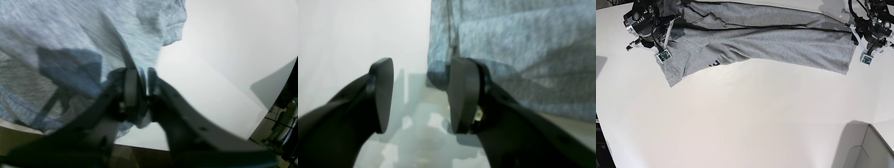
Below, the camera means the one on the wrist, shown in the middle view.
Given 20 cm, is the shirt at column 535, row 35 nearer the camera than that? True or false? true
Given 6.5 cm, is the spot at column 527, row 77 nearer the camera than that? True or false? false
Given 31 cm, is the spot at column 561, row 7 nearer the camera than that? True or false? true
Given 11 cm, is the spot at column 334, row 2 nearer the camera than that? True or false? false
Given 30 cm, is the spot at column 562, row 119 nearer the camera than that? True or false? true
